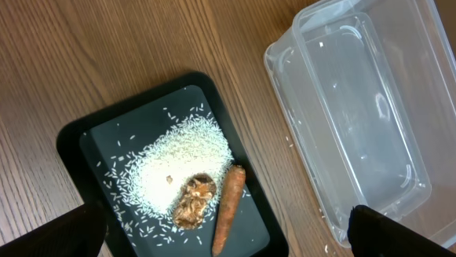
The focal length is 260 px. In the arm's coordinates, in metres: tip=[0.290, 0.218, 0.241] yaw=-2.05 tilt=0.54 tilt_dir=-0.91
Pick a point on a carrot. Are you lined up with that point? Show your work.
Carrot: pixel (235, 174)
Where the gripper would land: (182, 156)
Offset right in the image ≈ 0.067 m
Offset up in the image ≈ -0.023 m
Image right, in the arm's axes = (cos(yaw), sin(yaw)) = (cos(-2.05), sin(-2.05)) = (-0.461, -0.887)
Image up, in the arm's axes = (-sin(yaw), cos(yaw)) = (0.887, -0.461)
Move = offset right × image right + offset up × image up = 0.067 × (-0.461, -0.887) + (-0.023) × (0.887, -0.461) = (-0.051, -0.049) m
Target = tip + move = (0.290, 0.218) + (-0.051, -0.049) = (0.239, 0.169) m
Length of the move = √((-0.051)² + (-0.049)²) = 0.071 m
Lined up (within 0.02 m)? 0.071 ≥ 0.02, so no
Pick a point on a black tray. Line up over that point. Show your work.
Black tray: pixel (136, 117)
Where the gripper would land: (182, 156)
Offset right in the image ≈ -0.058 m
Offset up in the image ≈ 0.050 m
Image right, in the arm's axes = (cos(yaw), sin(yaw)) = (cos(-2.05), sin(-2.05)) = (-0.461, -0.887)
Image up, in the arm's axes = (-sin(yaw), cos(yaw)) = (0.887, -0.461)
Move = offset right × image right + offset up × image up = -0.058 × (-0.461, -0.887) + 0.050 × (0.887, -0.461) = (0.071, 0.028) m
Target = tip + move = (0.290, 0.218) + (0.071, 0.028) = (0.361, 0.246) m
Length of the move = √(0.071² + 0.028²) = 0.076 m
Lined up already (within 0.02 m)? 0.076 ≥ 0.02, so no
